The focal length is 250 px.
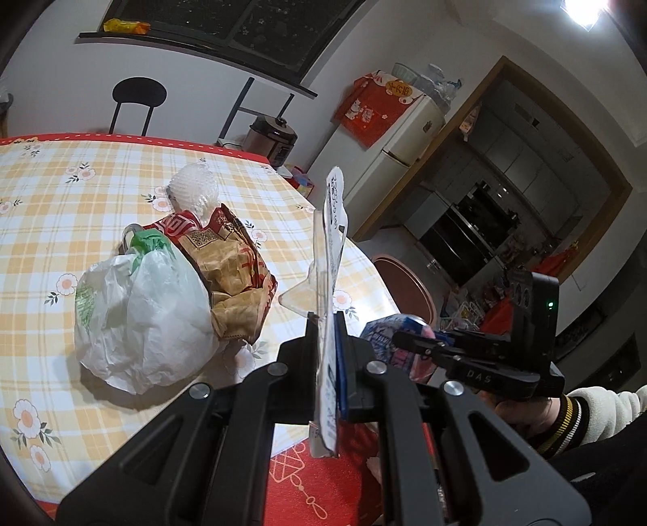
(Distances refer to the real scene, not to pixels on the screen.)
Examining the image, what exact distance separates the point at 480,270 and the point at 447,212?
3.006ft

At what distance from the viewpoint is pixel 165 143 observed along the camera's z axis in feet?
1.481

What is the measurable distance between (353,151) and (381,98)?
0.451 metres

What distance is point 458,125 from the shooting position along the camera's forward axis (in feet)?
5.342

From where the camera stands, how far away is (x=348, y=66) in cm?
141.4

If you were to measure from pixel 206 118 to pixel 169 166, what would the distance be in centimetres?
107.5

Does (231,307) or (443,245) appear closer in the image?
(231,307)

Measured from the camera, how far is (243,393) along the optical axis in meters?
0.066

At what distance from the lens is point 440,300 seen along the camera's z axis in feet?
8.723

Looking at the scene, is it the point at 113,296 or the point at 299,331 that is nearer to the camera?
the point at 113,296

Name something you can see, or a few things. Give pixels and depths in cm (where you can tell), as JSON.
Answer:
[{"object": "printed white package", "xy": [332, 259]}, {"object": "white plastic bag", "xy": [141, 315], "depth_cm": 12.1}, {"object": "crumpled brown paper bag", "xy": [234, 279], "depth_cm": 26.4}]

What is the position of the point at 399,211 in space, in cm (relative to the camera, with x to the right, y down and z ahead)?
(94.5, -60.4, 297.0)

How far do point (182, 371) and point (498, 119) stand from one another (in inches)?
162.06

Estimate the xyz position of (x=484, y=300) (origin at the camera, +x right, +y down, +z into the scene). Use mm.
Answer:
(1853, 477, 2423)

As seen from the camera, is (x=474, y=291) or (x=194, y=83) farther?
(x=474, y=291)

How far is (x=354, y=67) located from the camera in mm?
1448

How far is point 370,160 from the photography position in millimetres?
1599

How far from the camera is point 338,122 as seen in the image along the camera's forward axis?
5.857 ft
